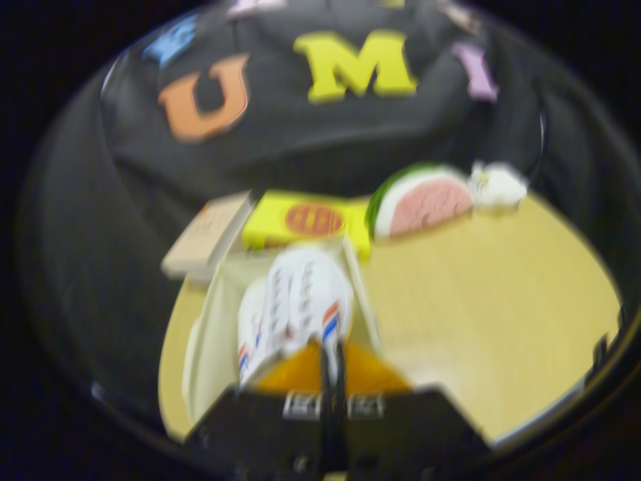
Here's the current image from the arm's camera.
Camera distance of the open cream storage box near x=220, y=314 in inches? 9.6 inches
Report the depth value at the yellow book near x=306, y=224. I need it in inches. 18.0 inches
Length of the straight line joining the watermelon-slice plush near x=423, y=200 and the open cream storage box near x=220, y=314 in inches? 17.3 inches
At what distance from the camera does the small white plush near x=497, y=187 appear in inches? 15.9 inches
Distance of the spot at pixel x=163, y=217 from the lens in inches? 27.3 inches
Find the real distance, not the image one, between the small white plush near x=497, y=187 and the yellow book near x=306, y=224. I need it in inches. 19.8 inches
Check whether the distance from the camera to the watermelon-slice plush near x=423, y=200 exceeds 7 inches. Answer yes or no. Yes
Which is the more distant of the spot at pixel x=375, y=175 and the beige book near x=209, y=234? The spot at pixel x=375, y=175
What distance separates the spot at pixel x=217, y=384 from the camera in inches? 6.8 inches
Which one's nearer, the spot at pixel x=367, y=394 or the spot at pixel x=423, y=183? The spot at pixel x=367, y=394
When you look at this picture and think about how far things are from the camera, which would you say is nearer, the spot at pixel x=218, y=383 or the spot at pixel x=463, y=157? The spot at pixel x=218, y=383
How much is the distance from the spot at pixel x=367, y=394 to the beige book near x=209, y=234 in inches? 19.1 inches
